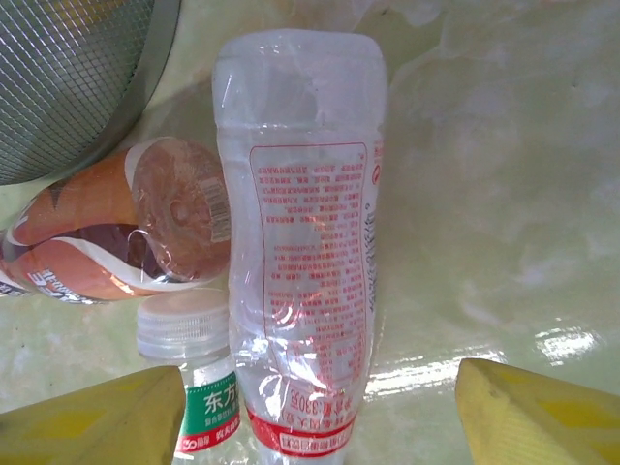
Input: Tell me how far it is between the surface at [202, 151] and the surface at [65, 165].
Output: about 3.3 inches
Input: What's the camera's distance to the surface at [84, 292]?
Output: about 5.8 inches
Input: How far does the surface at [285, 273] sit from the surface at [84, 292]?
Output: about 3.5 inches
